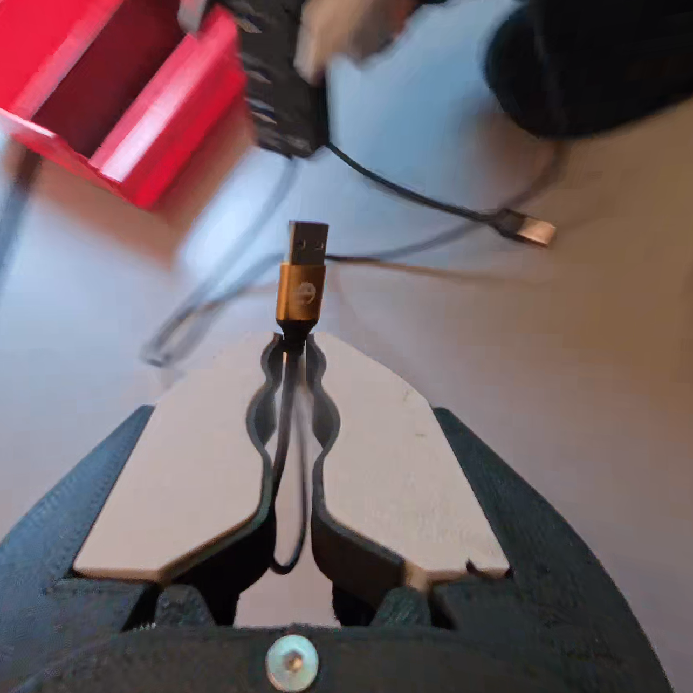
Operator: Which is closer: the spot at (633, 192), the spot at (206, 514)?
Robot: The spot at (206, 514)
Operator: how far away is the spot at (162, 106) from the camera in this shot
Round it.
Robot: 0.34 metres
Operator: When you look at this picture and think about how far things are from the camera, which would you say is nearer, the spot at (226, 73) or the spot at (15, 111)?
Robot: The spot at (226, 73)
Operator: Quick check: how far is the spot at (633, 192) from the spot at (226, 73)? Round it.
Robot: 0.32 metres
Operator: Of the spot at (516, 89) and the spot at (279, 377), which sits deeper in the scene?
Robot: The spot at (516, 89)
